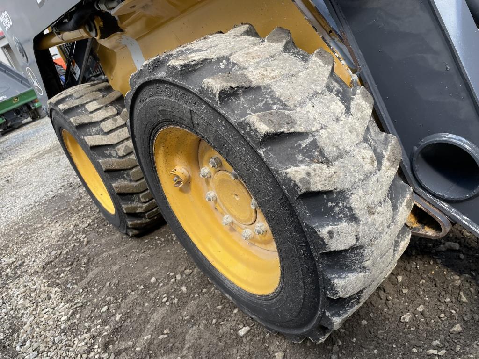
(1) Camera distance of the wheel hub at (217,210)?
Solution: 1397 millimeters.
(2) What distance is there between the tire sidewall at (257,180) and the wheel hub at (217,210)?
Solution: 433 millimeters.
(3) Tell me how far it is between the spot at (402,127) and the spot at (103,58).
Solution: 1062 millimeters.
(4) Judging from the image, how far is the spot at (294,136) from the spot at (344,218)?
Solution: 171 millimeters.
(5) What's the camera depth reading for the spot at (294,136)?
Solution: 922 millimeters.
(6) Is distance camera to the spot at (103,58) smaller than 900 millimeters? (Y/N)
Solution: N.
